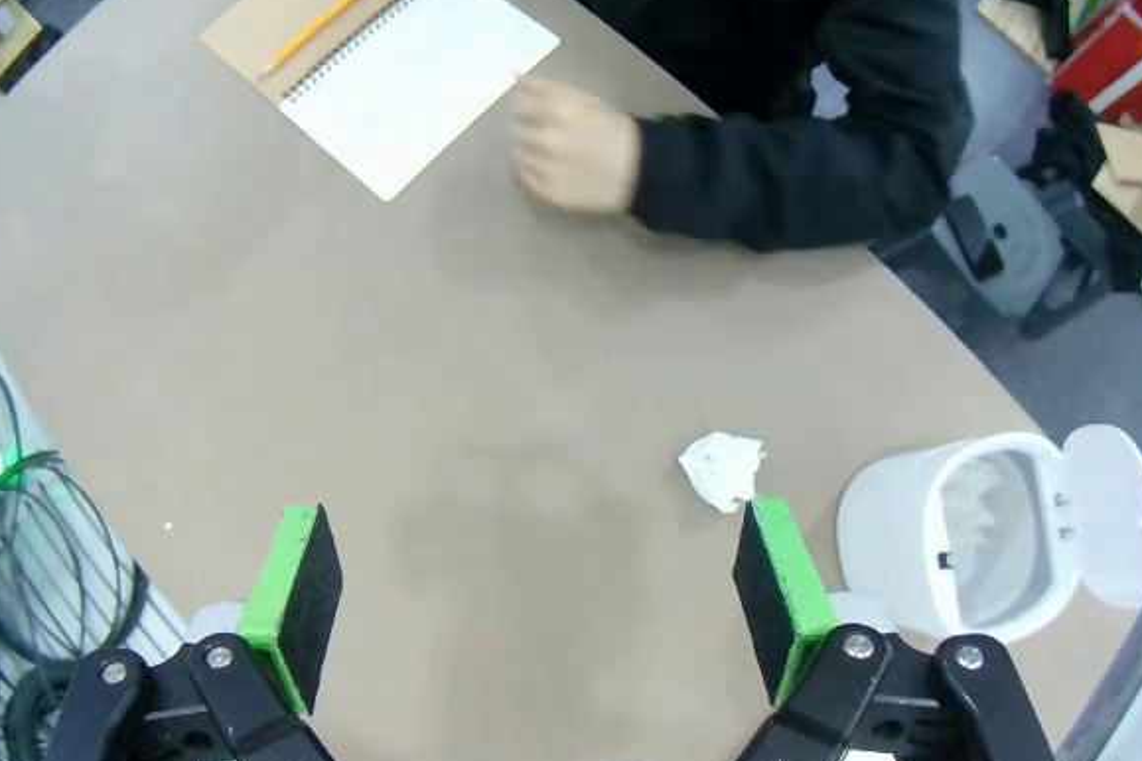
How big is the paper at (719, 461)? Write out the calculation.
Actual size ≈ 5.2 cm
Endpoints: (711, 503), (725, 434)
Size in pixels = sqrt((725 - 711)^2 + (503 - 434)^2) = 70 px
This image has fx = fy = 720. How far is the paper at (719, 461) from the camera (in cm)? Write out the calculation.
Distance = focal length * actual size / size in pixels = 720 * 5.2 / 70 = 53.5 cm
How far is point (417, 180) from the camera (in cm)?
54.8
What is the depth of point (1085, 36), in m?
1.61
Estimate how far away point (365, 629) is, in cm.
47.2
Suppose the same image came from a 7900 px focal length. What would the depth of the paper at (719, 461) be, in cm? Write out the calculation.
Distance = focal length * actual size / size in pixels = 7900 * 5.2 / 70 = 586.9 cm
